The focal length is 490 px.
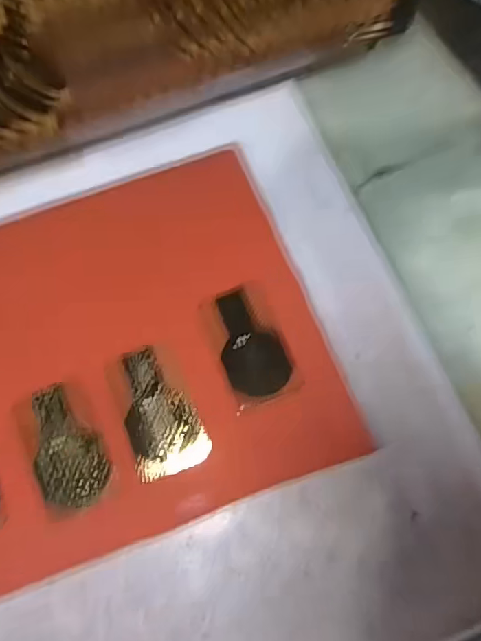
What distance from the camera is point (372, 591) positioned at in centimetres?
30.8

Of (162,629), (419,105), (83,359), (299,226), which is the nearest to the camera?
(162,629)

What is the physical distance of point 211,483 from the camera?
32.9 centimetres

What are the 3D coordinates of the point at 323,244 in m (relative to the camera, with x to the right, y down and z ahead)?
(0.066, -0.060, 0.384)

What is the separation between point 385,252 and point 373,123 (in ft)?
0.420

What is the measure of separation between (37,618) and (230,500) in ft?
0.468

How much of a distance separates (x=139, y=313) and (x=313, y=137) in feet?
0.697

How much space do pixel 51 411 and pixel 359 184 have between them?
0.980ft

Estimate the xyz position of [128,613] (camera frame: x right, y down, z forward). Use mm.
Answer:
(-72, 188, 311)

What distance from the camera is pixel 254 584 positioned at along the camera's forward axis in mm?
314

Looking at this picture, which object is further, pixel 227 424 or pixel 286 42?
pixel 286 42

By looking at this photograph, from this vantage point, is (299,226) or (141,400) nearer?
(141,400)

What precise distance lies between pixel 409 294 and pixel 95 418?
24.8 centimetres

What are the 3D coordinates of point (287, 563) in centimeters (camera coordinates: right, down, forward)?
(3.1, 15.9, 31.7)

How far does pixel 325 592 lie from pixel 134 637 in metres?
0.124

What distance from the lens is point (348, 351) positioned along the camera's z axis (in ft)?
1.177

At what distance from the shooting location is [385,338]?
0.361m

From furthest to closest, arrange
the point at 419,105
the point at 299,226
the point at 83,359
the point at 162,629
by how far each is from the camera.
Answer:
the point at 419,105 → the point at 299,226 → the point at 83,359 → the point at 162,629

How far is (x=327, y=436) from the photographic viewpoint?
1.112 feet

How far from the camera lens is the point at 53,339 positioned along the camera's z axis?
1.182ft

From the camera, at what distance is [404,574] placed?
31.1 centimetres

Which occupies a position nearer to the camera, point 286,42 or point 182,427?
point 182,427

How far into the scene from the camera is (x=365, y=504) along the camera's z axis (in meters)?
0.328
